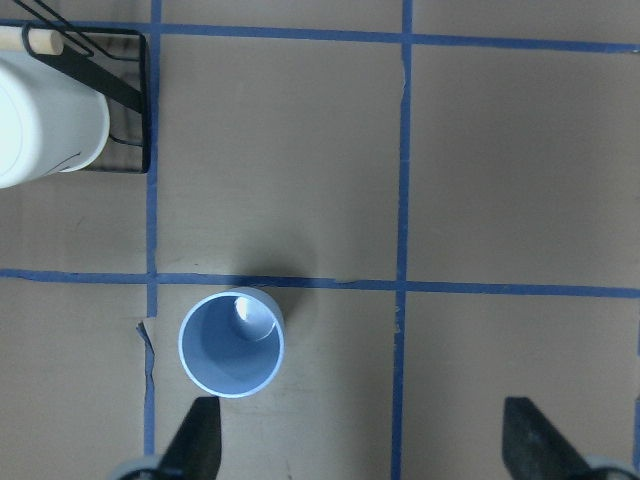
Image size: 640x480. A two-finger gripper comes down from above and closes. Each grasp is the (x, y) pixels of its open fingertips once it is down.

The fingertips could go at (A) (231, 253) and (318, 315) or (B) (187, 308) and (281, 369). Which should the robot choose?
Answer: B

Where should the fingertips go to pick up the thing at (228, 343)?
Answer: [[188, 307], [283, 367]]

